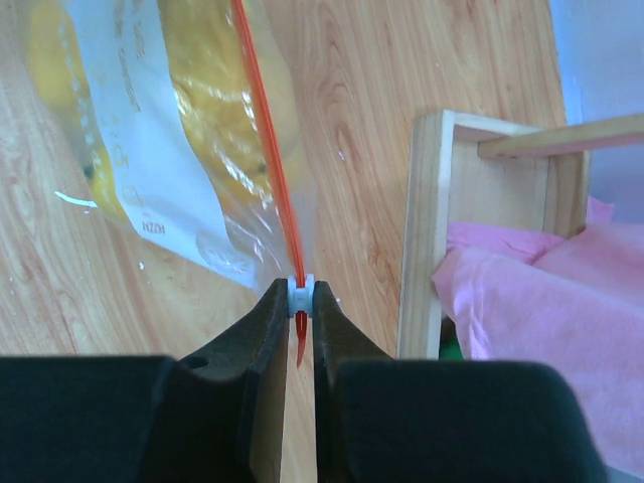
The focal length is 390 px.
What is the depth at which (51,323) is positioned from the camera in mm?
310

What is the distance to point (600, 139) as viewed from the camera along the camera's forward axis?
1.111 ft

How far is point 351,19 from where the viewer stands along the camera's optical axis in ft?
1.295

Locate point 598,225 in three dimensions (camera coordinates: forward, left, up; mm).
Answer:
(445, -321, 15)

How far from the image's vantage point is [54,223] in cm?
30.6

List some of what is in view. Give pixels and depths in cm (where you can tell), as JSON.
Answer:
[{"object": "zipper", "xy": [267, 151]}, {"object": "white slider", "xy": [300, 294], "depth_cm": 13.4}]

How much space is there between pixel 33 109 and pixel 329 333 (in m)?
0.323

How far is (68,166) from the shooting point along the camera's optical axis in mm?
307

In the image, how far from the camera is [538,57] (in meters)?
0.502

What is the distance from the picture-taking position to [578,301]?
0.192 meters

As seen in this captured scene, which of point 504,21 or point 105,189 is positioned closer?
point 105,189

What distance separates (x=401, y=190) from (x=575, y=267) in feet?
0.645

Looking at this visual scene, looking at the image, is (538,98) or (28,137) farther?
(538,98)

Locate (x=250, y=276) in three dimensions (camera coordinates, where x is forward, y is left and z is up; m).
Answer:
(0.160, 0.028, -0.015)

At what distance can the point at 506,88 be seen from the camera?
48.4 centimetres

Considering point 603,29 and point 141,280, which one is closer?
point 141,280

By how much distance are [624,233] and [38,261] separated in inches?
21.43

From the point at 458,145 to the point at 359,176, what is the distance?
5.27 inches
